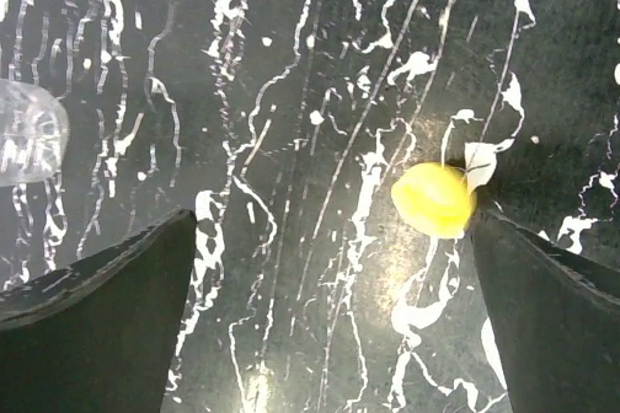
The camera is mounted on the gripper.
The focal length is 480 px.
Q1. Suppose both were swapped for identical balls at the same spots. Which ball would appear larger, the bottle near (5, 127) or the yellow cap near (433, 199)?
A1. The yellow cap

Q2. Does the bottle near (5, 127) fail to be farther from the lens than the yellow cap near (433, 199)?
A2. No

Q3. If I want to set a napkin beside the yellow cap near (433, 199) on the side away from the bottle near (5, 127), which side of the yellow cap near (433, 199) is that in the image, left or right?
A3. Right

Q4. After turning this image a quarter turn clockwise, is the yellow cap near (433, 199) below or above the bottle near (5, 127)?
A4. Below

Q5. If a printer prints this photo starting from its top edge, which of the bottle near (5, 127) or the yellow cap near (433, 199) gets printed first?
A5. The bottle

